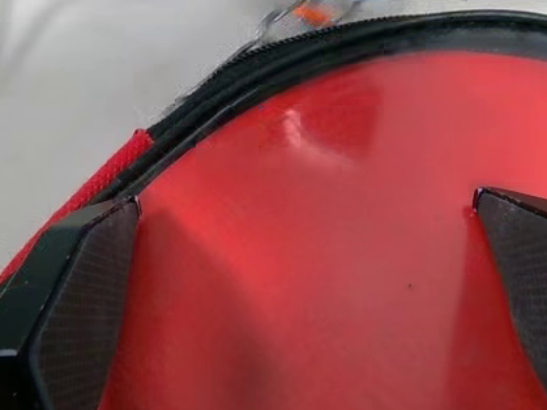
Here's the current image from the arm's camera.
Prompt: Tell me how far it is between point (159, 229) and the table tennis paddle near (336, 247). [inches]
Response: Roughly 1.4 inches in a straight line.

Prompt: Tell me how far it is between point (197, 110) and point (505, 340). [inches]
Response: Roughly 3.1 inches in a straight line.

Prompt: Tell me how far it is between point (243, 195) and point (256, 72). [inches]
Response: Roughly 1.3 inches in a straight line.

Prompt: Tell me how far it is between point (122, 183) and point (368, 222). [inches]
Response: Roughly 2.1 inches in a straight line.

Prompt: Please verify whether the lens is less than 2 inches from the table tennis paddle near (336, 247).
Response: Nope.

Prompt: Need depth of point (256, 72) from the camera. [inches]
Response: Its depth is about 4.8 inches.

